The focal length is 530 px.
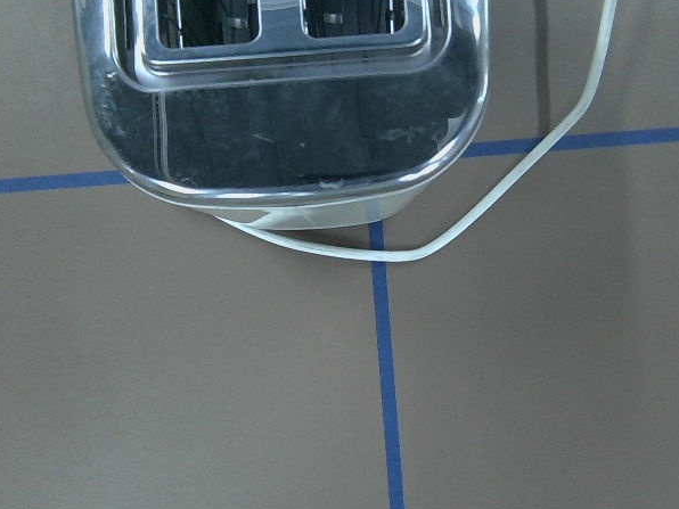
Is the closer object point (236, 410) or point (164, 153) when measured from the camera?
point (164, 153)

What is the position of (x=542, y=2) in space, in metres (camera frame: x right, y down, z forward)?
(0.144, -0.178, 0.372)

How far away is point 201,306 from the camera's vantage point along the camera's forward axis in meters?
0.375

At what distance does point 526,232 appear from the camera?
0.370 metres

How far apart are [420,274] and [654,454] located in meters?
0.204

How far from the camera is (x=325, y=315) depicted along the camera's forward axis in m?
0.373

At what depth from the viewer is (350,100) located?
0.190 m

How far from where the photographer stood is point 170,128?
0.193 metres

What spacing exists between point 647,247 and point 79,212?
402mm

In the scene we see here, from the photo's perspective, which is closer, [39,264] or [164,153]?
[164,153]

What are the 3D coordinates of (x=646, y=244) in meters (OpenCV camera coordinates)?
(0.214, -0.007, 0.368)

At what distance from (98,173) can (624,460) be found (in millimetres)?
422

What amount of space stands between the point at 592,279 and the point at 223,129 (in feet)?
0.947

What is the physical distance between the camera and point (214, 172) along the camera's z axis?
0.193 metres

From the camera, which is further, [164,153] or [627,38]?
[627,38]

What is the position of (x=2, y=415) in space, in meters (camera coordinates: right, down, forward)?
(-0.241, 0.115, 0.378)

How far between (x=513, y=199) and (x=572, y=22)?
133 mm

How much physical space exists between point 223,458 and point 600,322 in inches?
11.05

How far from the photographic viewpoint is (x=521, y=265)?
370 mm

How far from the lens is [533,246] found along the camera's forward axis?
37.0cm

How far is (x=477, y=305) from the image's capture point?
371mm
